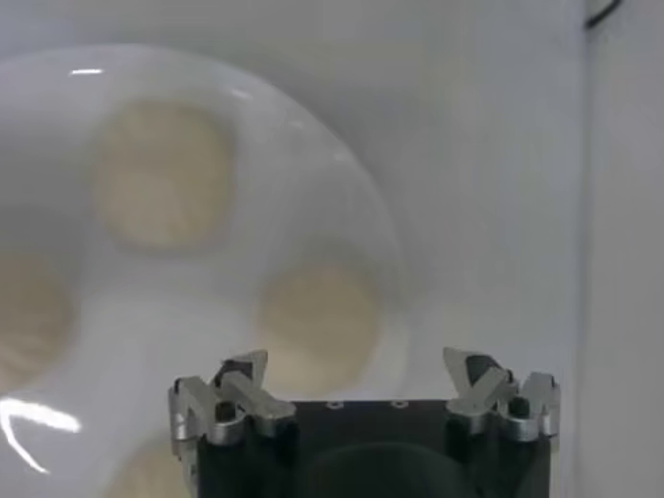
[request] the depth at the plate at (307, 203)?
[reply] 30.4 centimetres
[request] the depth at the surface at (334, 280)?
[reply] 31.2 centimetres
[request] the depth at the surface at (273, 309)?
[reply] 29.8 centimetres
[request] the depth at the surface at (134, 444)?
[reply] 26.5 centimetres
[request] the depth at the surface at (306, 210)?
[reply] 30.4 centimetres
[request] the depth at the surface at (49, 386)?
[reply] 25.0 centimetres
